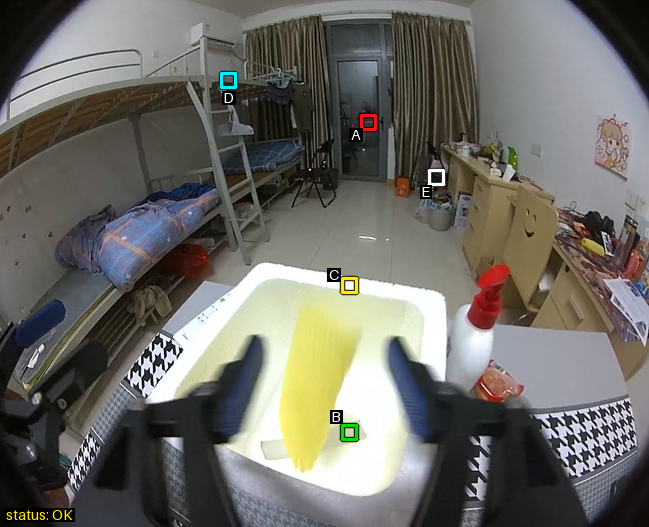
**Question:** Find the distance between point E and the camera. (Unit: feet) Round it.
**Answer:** 8 ft

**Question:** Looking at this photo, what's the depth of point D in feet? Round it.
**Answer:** 5 ft

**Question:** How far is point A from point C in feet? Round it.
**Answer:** 12 ft

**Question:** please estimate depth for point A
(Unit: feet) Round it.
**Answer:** 10 ft

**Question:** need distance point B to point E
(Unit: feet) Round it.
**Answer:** 9 ft

